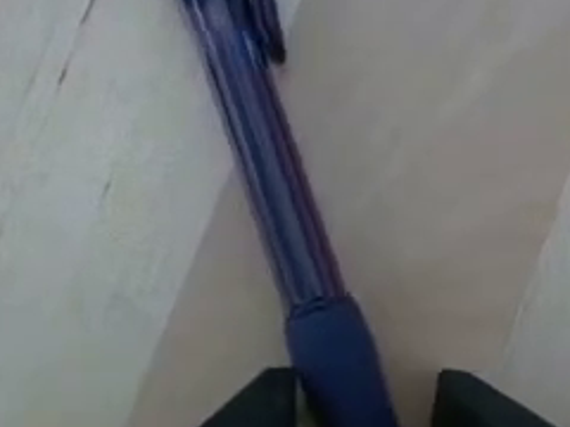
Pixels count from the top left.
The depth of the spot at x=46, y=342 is 11.1 cm.
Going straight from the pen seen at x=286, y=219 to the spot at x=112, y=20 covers 4.2 cm.
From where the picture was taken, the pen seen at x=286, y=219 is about 10.5 cm away.
